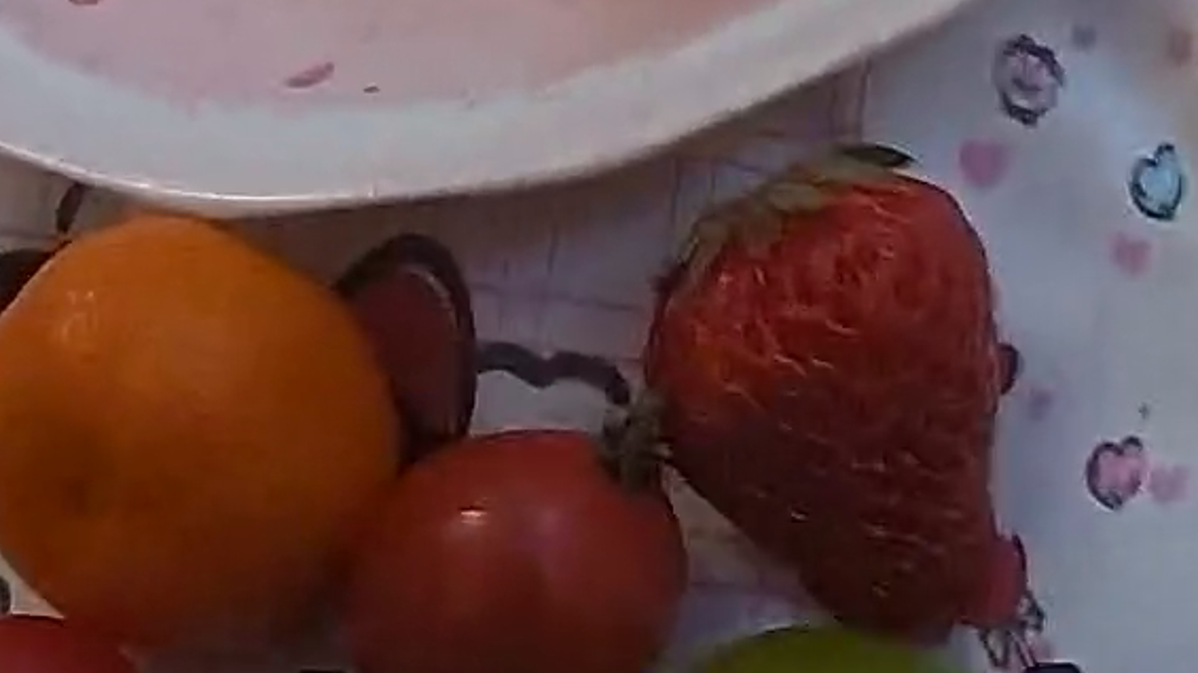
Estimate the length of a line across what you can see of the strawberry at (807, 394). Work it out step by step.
Physical size ≈ 3.1 cm
Edge pixels: (655, 394), (997, 394)
Size in the image = 997 - 655 = 342 px
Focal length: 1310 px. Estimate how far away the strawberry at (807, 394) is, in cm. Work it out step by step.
Depth = focal length · physical size / size in the image = 1310 · 3.1 / 342 = 11.9 cm
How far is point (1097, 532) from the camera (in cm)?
12.6
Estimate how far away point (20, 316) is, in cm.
11.4
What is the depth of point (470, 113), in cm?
12.9
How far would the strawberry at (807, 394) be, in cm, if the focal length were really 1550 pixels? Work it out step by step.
Depth = focal length · physical size / size in the image = 1550 · 3.1 / 342 = 14.0 cm
